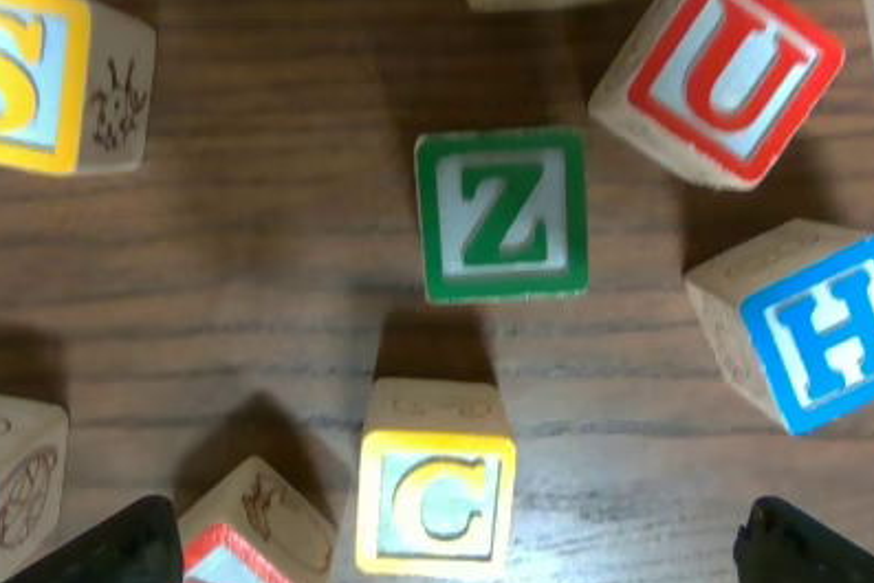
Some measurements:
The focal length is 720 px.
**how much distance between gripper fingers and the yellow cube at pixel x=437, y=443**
Approx. 4.0 cm.

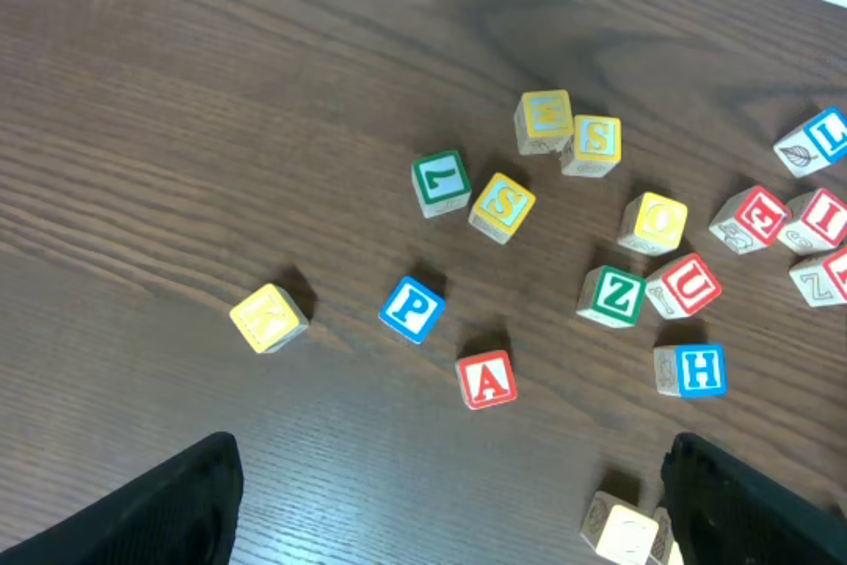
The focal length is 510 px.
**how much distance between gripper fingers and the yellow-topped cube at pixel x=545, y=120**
Approx. 27.3 cm.

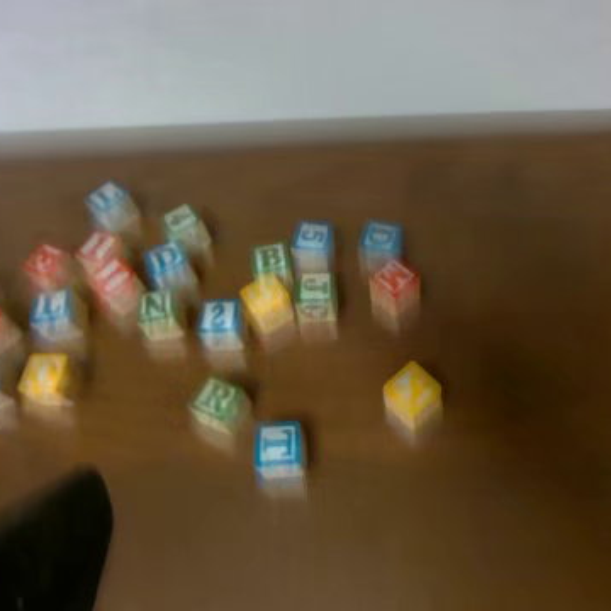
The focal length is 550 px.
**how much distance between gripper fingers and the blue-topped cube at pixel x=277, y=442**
Approx. 28.8 cm.

